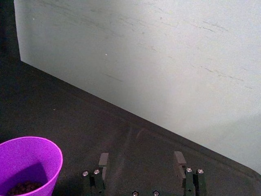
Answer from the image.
farther one between the spot at (93,153) and the mung beans at (22,188): the spot at (93,153)
camera depth of the spot at (7,108): 0.310 m
measured depth of the spot at (93,48): 0.715 m
Distance (the mung beans at (22,188), the spot at (27,110)): 0.181 m
farther one between the spot at (213,160) and the spot at (106,30): the spot at (106,30)
est. distance the spot at (83,144) to the spot at (93,48): 0.528 m
